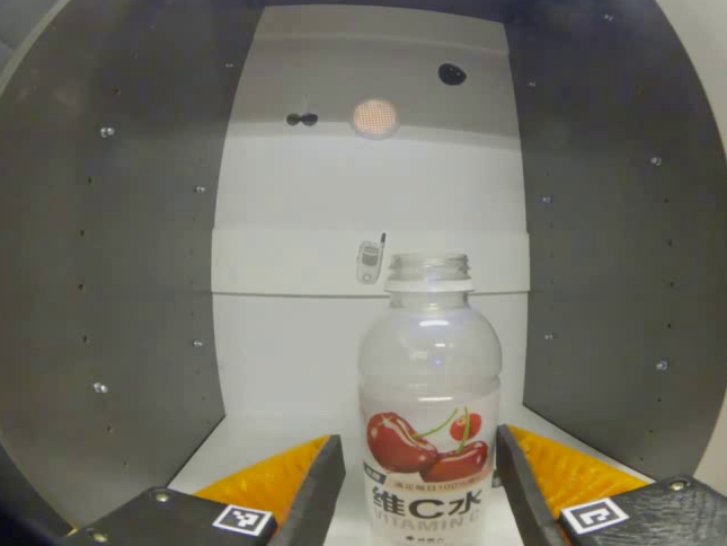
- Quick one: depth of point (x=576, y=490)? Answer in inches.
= 3.4
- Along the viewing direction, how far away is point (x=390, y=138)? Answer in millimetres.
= 385
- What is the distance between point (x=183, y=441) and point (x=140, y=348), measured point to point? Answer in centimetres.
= 11.5
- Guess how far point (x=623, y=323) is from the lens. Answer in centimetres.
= 22.4
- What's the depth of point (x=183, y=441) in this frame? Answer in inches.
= 10.1
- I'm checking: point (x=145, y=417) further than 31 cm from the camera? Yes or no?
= No
